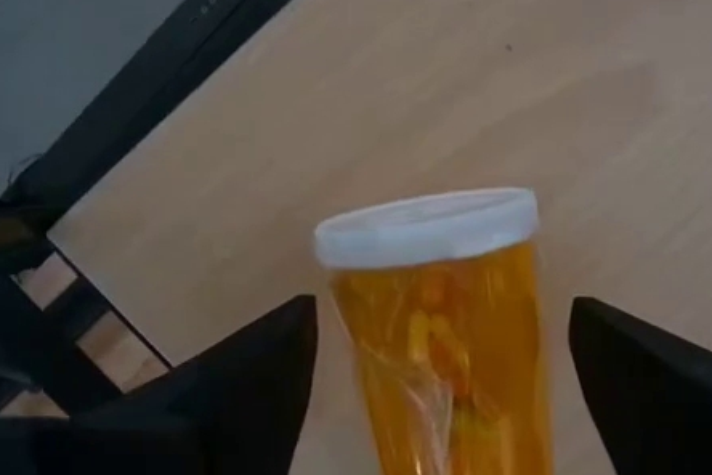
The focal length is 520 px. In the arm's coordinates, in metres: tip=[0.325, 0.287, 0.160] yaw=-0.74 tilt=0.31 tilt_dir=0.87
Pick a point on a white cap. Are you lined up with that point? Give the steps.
White cap: at (427, 230)
Going straight down, the gripper lands at: (453, 324)
Error right in the picture ≈ -0.006 m
Error up in the picture ≈ 0.020 m
Picture right, in the arm's axes = (cos(yaw), sin(yaw)) = (cos(-0.74), sin(-0.74)) = (0.738, -0.674)
Picture up, in the arm's axes = (-sin(yaw), cos(yaw)) = (0.674, 0.738)
Move = error right · picture right + error up · picture up = -0.006 · (0.738, -0.674) + 0.020 · (0.674, 0.738) = (0.009, 0.019) m
Goal = tip + move = (0.325, 0.287) + (0.009, 0.019) = (0.334, 0.306) m
Distance to move = √(0.009² + 0.019²) = 0.021 m
Lined up (within 0.02 m)? 0.021 ≥ 0.02, so no
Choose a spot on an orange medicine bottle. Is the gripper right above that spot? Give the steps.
Orange medicine bottle: at (443, 374)
Going straight down, the gripper lands at: (453, 324)
Error right in the picture ≈ -0.003 m
Error up in the picture ≈ -0.010 m
Picture right, in the arm's axes = (cos(yaw), sin(yaw)) = (cos(-0.74), sin(-0.74)) = (0.738, -0.674)
Picture up, in the arm's axes = (-sin(yaw), cos(yaw)) = (0.674, 0.738)
Move = error right · picture right + error up · picture up = -0.003 · (0.738, -0.674) + (-0.010) · (0.674, 0.738) = (-0.009, -0.005) m
Goal = tip + move = (0.325, 0.287) + (-0.009, -0.005) = (0.316, 0.282) m
Distance to move = √((-0.009)² + (-0.005)²) = 0.010 m
Lined up (within 0.02 m)? 0.010 < 0.02, so yes
